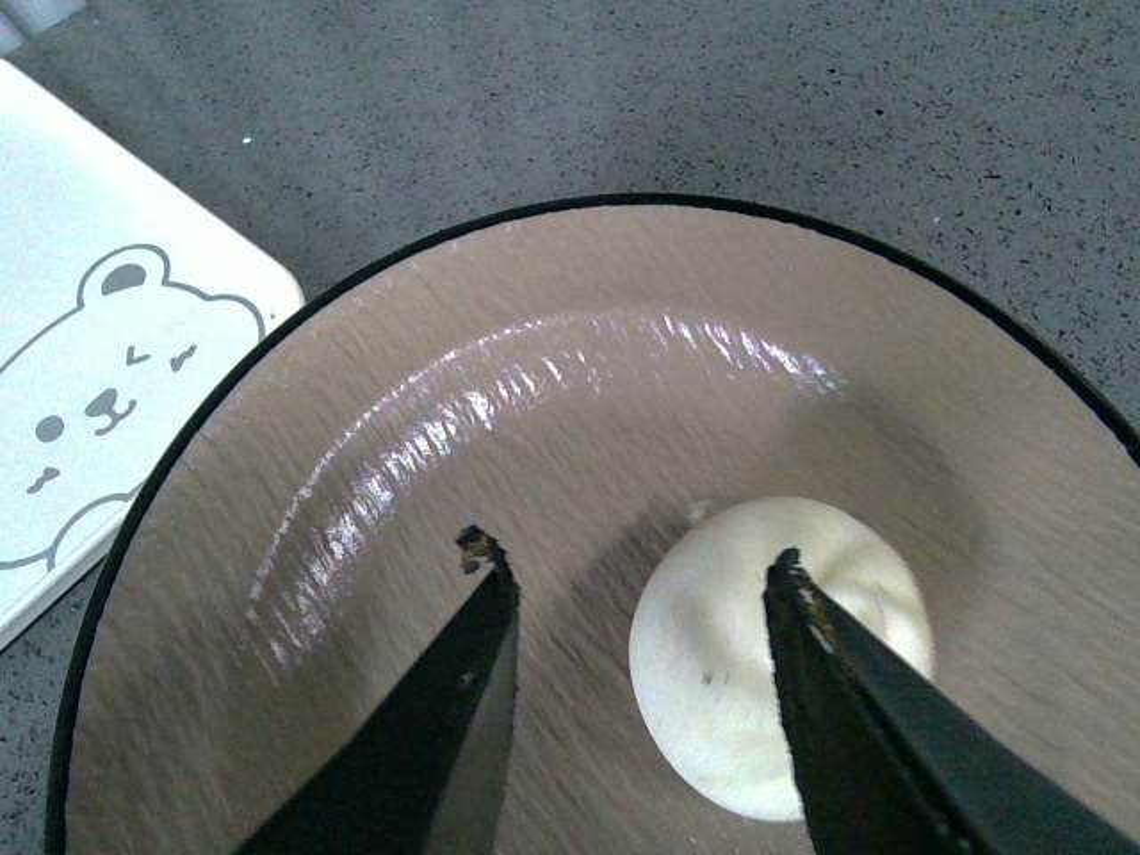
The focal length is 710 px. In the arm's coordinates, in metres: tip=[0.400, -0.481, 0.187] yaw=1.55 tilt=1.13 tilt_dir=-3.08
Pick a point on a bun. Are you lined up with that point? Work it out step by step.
Bun: pixel (715, 684)
Going straight down, the gripper lands at: (647, 673)
Gap right in the picture: about 0.012 m
Gap up in the picture: about -0.005 m
Picture right, in the arm's axes = (cos(yaw), sin(yaw)) = (cos(1.55), sin(1.55)) = (0.021, 1.000)
Picture up, in the arm's axes = (-sin(yaw), cos(yaw)) = (-1.000, 0.021)
Move = gap right * picture right + gap up * picture up = 0.012 * (0.021, 1.000) + (-0.005) * (-1.000, 0.021) = (0.005, 0.012) m
New position = tip + move = (0.400, -0.481) + (0.005, 0.012) = (0.405, -0.469) m
Distance to move = sqrt(0.005^2 + 0.012^2) = 0.013 m
Lined up (within 0.02 m)? 0.013 < 0.02, so yes
